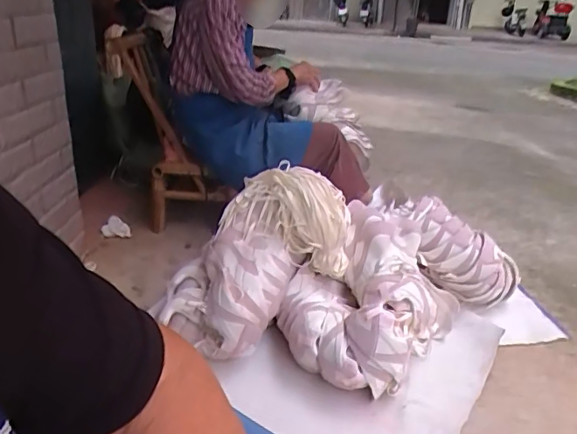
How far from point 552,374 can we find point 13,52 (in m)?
1.357

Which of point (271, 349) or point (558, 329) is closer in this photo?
point (271, 349)

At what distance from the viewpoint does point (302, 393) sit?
42.85 inches

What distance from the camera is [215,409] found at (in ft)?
0.916

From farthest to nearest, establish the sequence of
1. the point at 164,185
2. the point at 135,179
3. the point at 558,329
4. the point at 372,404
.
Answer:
1. the point at 135,179
2. the point at 164,185
3. the point at 558,329
4. the point at 372,404

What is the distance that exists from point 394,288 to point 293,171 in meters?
0.343

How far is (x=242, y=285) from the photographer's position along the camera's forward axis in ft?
3.497

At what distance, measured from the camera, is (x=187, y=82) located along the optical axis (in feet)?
4.518

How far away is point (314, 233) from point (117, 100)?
979 mm

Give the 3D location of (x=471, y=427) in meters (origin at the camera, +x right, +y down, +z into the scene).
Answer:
(0.363, 0.417, 1.016)

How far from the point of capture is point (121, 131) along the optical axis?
5.895ft

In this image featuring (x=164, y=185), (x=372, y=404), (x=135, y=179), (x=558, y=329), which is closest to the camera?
(x=372, y=404)

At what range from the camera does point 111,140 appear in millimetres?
1830

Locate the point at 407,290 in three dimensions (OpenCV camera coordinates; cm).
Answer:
(25.0, 15.3, 107.4)

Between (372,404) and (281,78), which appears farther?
(281,78)

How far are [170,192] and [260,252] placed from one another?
0.564 meters

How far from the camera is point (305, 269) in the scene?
1.152 m

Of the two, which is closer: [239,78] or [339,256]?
[339,256]

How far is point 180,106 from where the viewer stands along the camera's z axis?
57.57 inches

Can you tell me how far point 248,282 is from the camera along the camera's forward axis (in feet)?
3.504

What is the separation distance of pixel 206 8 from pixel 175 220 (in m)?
0.677

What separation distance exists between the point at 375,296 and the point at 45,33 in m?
0.911

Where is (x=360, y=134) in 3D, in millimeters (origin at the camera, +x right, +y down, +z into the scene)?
(233, -267, 1653)
